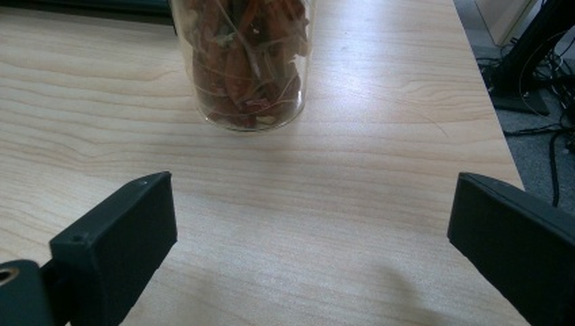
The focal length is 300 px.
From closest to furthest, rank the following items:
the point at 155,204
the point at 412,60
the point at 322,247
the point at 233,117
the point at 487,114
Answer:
1. the point at 155,204
2. the point at 322,247
3. the point at 233,117
4. the point at 487,114
5. the point at 412,60

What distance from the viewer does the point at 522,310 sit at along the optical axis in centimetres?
6.8

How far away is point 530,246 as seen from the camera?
0.213 ft

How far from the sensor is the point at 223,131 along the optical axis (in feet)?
0.514

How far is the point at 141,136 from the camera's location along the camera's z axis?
15.3 centimetres

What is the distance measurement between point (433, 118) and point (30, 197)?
0.204m

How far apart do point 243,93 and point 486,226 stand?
0.107m

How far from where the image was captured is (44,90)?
173mm

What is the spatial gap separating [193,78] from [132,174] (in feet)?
0.179

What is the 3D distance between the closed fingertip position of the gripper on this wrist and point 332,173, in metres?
0.032

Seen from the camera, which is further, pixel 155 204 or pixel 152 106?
pixel 152 106

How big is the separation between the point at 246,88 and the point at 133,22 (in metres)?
0.154

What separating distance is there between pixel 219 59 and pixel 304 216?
0.077 meters

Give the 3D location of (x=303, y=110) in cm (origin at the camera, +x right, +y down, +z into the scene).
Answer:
(0.9, -3.0, 16.9)

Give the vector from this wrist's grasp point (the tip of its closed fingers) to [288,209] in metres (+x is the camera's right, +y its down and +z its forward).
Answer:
(-0.008, 0.014, 0.016)

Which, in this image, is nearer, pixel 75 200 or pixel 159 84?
pixel 75 200

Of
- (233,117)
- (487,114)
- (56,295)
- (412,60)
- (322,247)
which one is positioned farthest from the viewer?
(412,60)

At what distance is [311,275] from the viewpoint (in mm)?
111

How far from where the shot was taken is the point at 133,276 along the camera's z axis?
0.069 meters

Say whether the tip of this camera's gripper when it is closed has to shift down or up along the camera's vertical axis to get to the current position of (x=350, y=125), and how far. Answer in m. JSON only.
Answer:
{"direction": "up", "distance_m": 0.027}

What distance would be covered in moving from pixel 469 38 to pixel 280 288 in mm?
1865

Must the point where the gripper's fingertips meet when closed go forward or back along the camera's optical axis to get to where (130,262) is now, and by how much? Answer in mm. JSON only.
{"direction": "back", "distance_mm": 45}

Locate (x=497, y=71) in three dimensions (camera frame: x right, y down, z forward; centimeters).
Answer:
(87.6, -38.1, 122.0)

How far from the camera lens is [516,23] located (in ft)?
4.648

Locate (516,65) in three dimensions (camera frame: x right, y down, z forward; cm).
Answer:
(89.2, -37.7, 113.9)

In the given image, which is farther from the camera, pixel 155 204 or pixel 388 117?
pixel 388 117

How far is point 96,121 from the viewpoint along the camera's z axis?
0.159m
